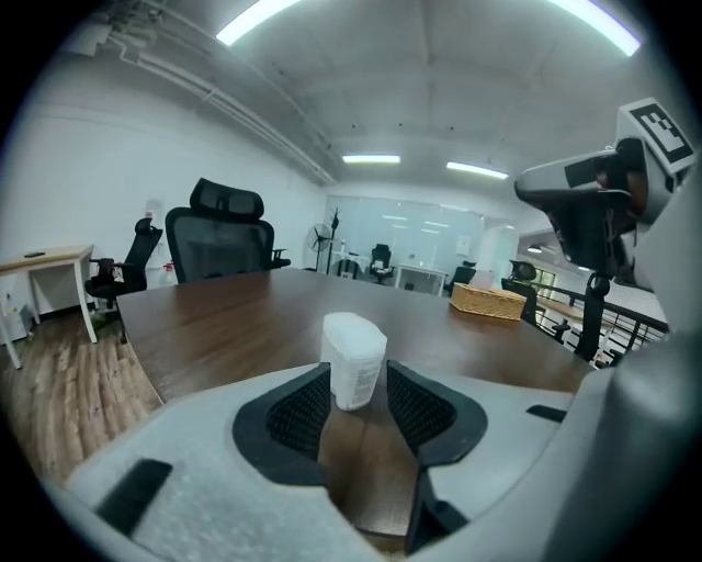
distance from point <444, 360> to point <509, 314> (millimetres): 529
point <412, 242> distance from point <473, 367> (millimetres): 4020
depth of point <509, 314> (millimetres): 519
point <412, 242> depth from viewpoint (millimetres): 3915
